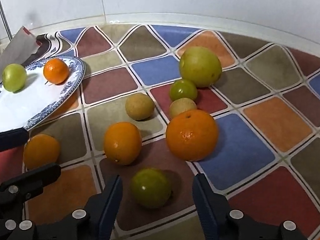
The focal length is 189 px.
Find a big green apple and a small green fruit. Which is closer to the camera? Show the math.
Big green apple: at (199, 66), depth ≈ 19.3 cm
Small green fruit: at (151, 188), depth ≈ 11.7 cm
Depths: 11.7 < 19.3
Closer: small green fruit
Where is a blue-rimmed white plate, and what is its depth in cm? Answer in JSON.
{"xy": [11, 113], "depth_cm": 21.9}
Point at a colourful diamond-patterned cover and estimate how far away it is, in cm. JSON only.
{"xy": [261, 137], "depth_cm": 16.4}
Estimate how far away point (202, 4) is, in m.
0.25
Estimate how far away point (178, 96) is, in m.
0.19
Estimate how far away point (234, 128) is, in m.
0.17
